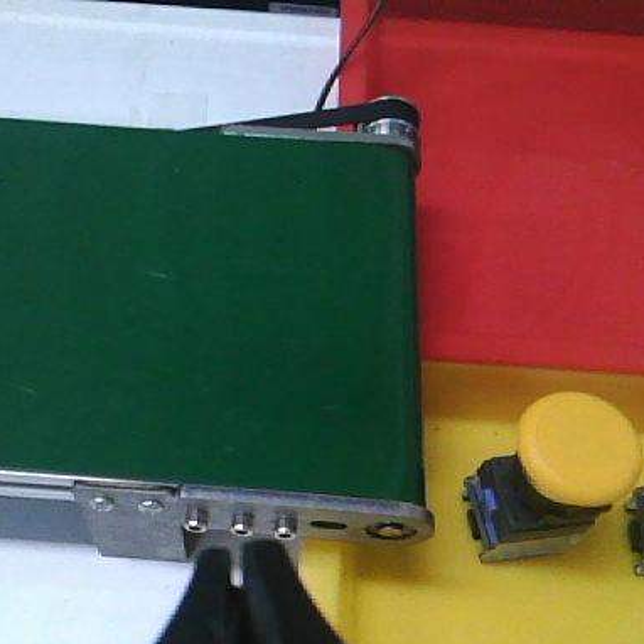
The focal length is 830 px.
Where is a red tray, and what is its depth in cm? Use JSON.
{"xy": [601, 176], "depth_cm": 41.2}
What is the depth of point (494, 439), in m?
0.343
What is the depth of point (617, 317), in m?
0.371
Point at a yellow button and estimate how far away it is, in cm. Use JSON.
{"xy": [579, 447], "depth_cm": 25.9}
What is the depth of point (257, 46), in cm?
45.8
